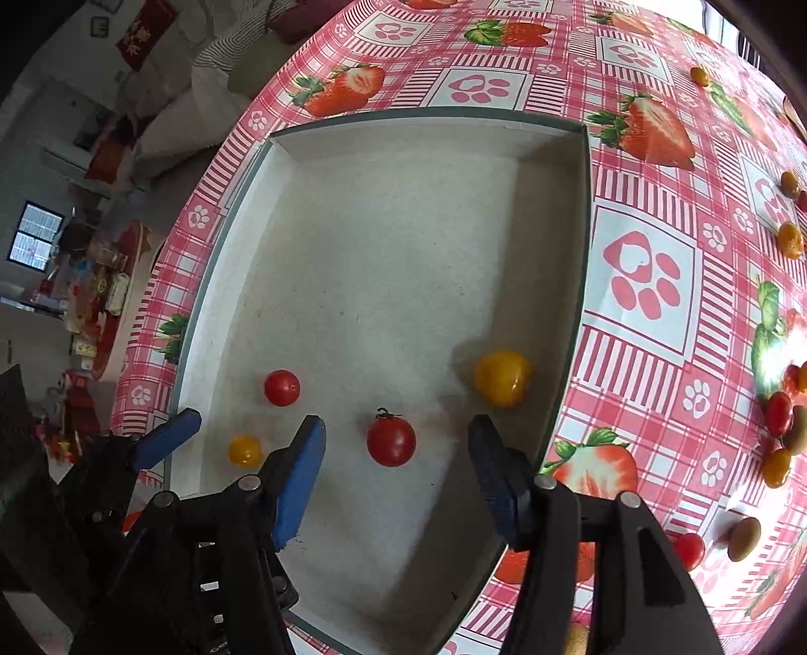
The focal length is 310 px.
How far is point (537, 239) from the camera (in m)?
0.132
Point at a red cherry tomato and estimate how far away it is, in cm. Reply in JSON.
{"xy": [391, 437], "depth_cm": 12.5}
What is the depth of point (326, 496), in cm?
14.9
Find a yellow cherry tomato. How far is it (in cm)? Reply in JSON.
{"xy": [503, 374], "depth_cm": 11.1}
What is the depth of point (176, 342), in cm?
20.3
